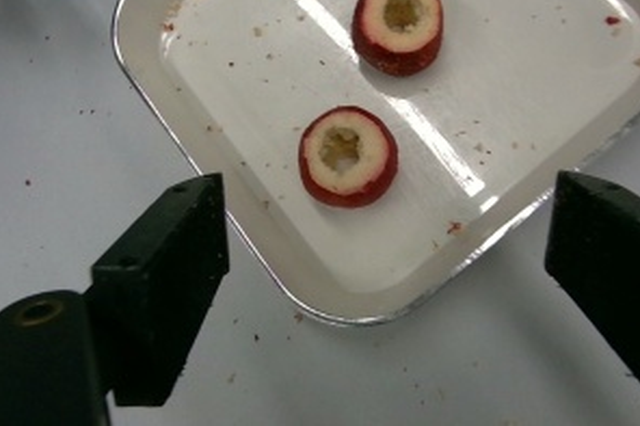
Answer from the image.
the red cored fruit at [347, 148] broader than 1.5cm
Reply YES or NO. -> YES
What's the range from the camera to the red cored fruit at [347, 148]? -> 14cm
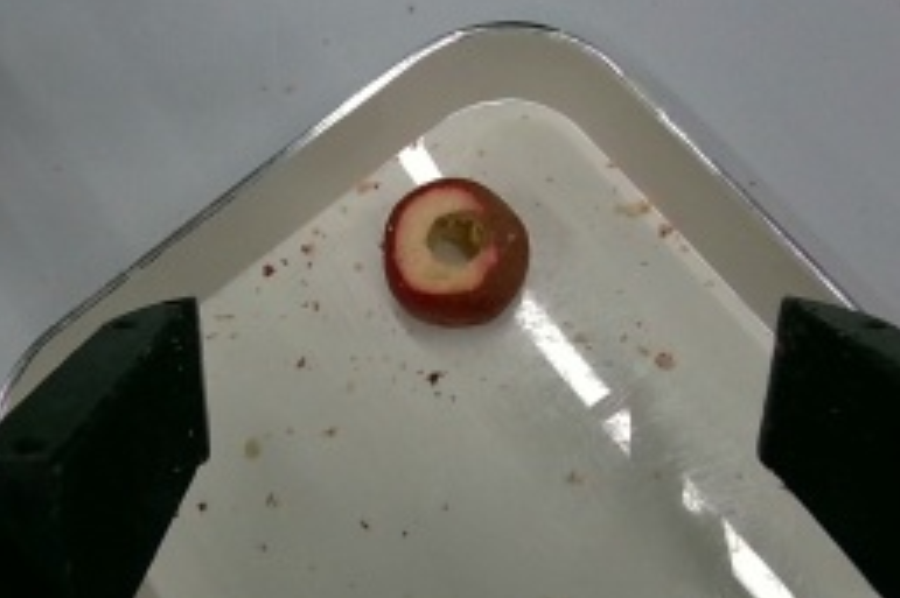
What's the range from the camera to the red cored fruit at [457, 250]? -> 15cm
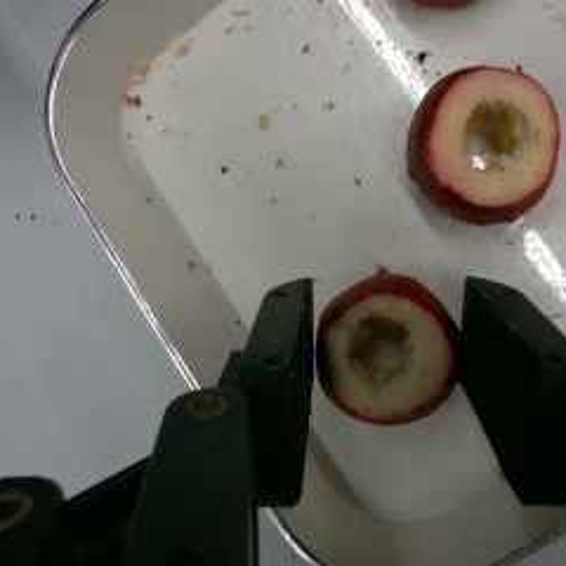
What's the range from the camera to the red cored fruit at [484, 126]? -> 10cm
